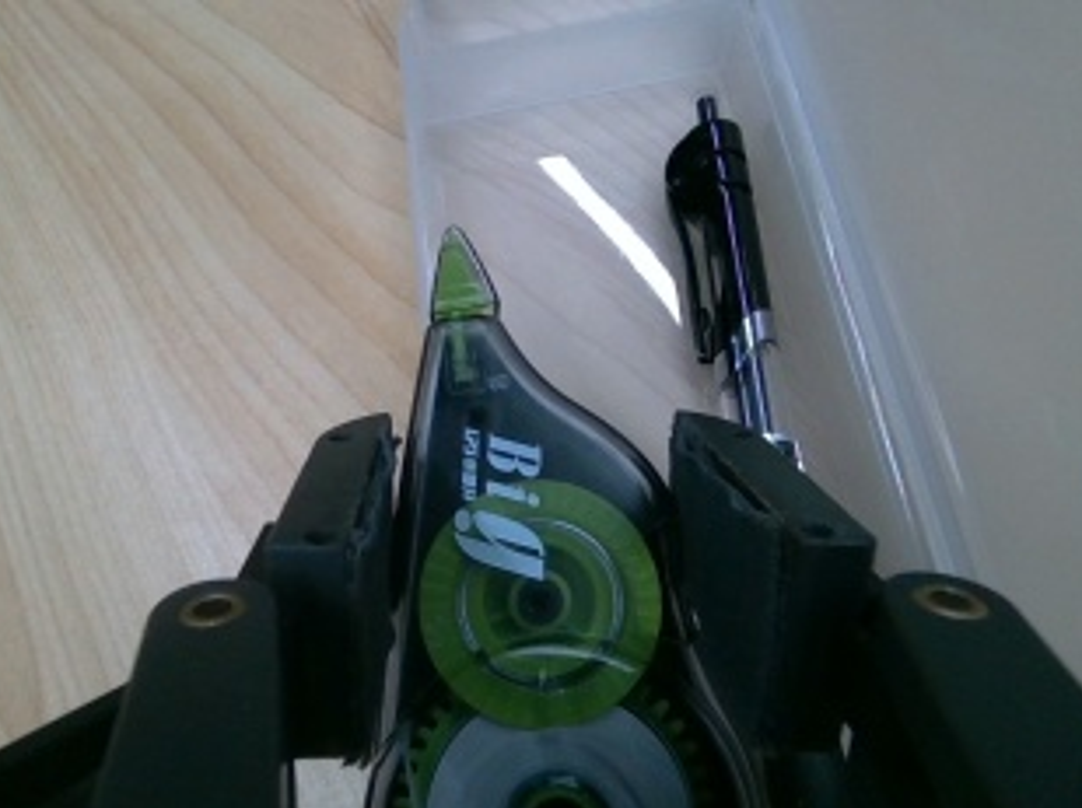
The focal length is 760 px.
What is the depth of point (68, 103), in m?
0.20
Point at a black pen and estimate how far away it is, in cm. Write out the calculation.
Location: (719, 225)
Edges: (683, 277), (762, 264)
Span in pixels = sqrt((762 - 683)^2 + (277 - 264)^2) = 80 px
Real span: about 1.5 cm
Distance from the camera = focal length * real span / span in pixels = 760 * 1.5 / 80 = 14.2 cm
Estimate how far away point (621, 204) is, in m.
0.16
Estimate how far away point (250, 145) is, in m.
0.18
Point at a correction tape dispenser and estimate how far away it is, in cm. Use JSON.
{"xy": [512, 526], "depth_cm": 8.6}
